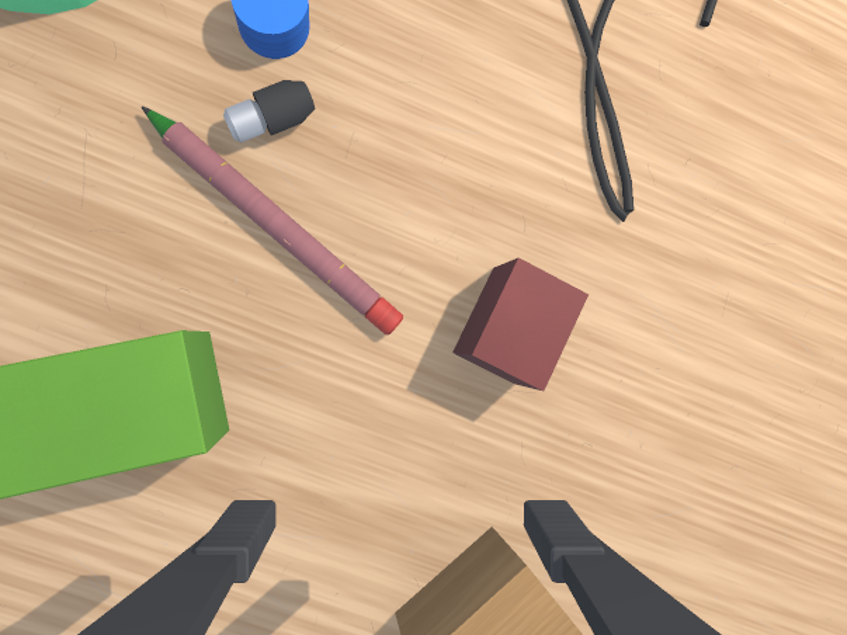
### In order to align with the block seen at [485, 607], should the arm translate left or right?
right

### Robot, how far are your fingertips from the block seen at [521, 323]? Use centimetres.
about 9.7 cm

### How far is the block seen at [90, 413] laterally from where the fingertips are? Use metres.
left 0.096 m

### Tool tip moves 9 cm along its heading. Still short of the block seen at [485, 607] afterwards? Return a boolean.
false

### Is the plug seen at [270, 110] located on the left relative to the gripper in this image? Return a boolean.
true

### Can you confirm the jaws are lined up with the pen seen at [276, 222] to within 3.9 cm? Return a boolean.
false

